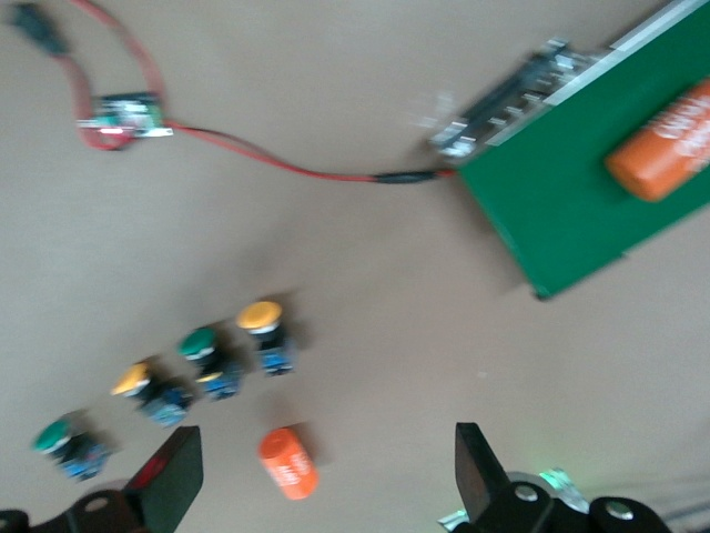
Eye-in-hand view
Okay, and how long is the orange cylinder located at (x=288, y=463)? Answer in centimetres.
9.3 cm

Check whether the orange cylinder located at (x=288, y=463) measures more than 3 cm from side to side. Write 1 for yes and 0 for no.
1

Along the viewing direction, how far away is the yellow-capped button located at (x=266, y=337)? Answer in centimetres.
43.8 cm

The orange cylinder located at (x=288, y=463) to the green-capped button located at (x=211, y=361), how far? Answer in centimetres.
16.0 cm

